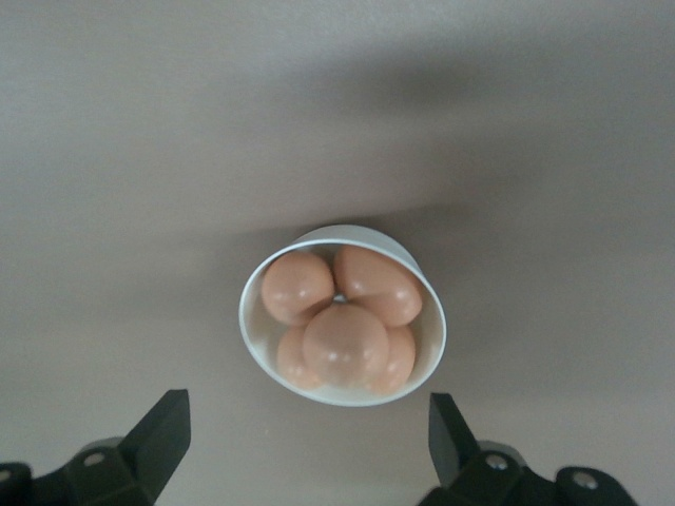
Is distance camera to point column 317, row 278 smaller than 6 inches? No.
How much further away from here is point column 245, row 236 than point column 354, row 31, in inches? Point column 245, row 236 is farther by 2.6 inches.
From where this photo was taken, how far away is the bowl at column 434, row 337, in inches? It's roughly 9.4 inches from the lens.
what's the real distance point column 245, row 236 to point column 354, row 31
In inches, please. About 5.5 inches apart.
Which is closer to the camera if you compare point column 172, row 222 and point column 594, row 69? Point column 594, row 69.
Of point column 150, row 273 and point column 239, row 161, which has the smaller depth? Point column 239, row 161 is closest.
